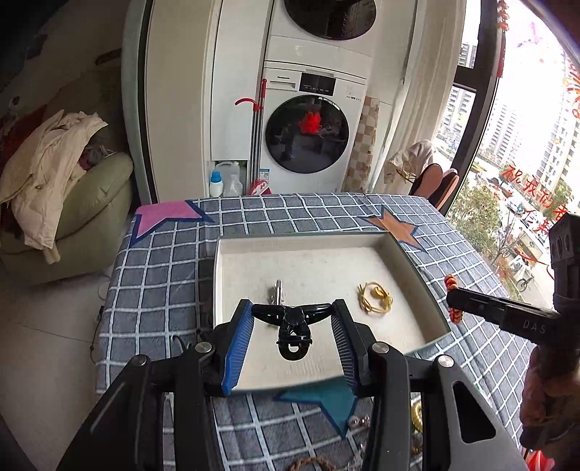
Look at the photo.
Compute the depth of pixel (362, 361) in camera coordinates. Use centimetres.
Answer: 6.8 cm
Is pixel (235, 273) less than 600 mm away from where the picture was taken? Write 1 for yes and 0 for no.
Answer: 1
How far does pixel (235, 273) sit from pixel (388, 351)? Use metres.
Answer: 0.265 m
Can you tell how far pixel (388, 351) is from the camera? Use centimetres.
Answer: 6.9 cm
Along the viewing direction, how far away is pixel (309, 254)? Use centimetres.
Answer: 35.3 cm
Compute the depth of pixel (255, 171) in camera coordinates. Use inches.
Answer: 44.1 in
